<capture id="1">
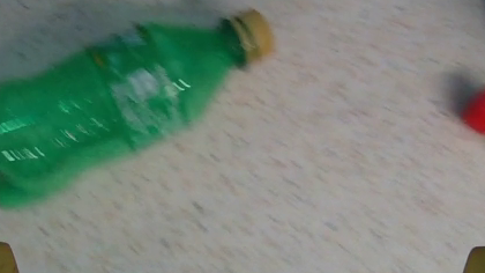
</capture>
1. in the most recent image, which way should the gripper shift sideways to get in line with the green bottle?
left
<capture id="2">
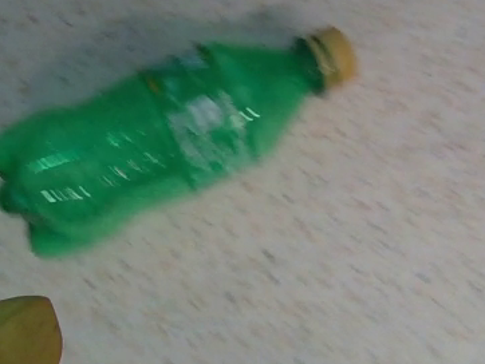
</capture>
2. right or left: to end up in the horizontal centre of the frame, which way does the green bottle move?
right
